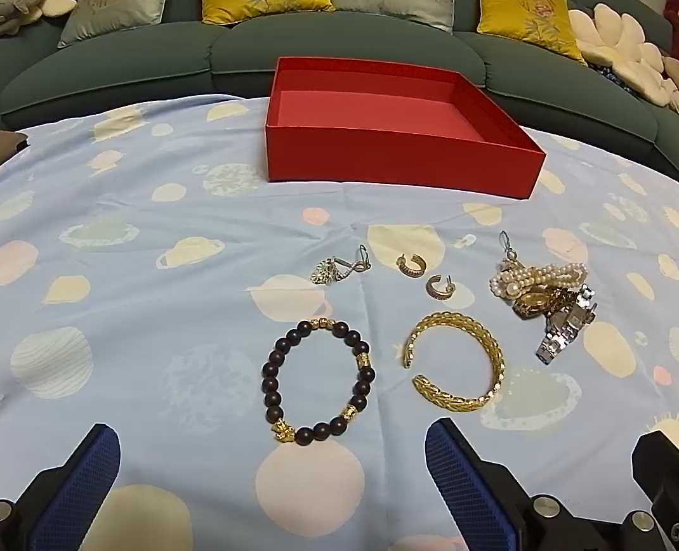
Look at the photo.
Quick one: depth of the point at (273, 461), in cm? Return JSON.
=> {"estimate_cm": 15.7}
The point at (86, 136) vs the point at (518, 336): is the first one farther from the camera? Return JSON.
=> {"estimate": true}
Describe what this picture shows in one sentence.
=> Several pieces of jewelry, including bracelets and earrings, are laid out on a patterned cloth in front of an open box, with a sofa behind.
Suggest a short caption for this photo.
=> Jewelry beside an open box
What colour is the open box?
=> The open box is red.
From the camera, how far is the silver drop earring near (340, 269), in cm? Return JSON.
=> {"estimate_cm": 24.8}
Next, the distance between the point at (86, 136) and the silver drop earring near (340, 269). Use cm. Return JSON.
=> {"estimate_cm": 35.6}
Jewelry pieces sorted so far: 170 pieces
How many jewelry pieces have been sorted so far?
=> 170 pieces
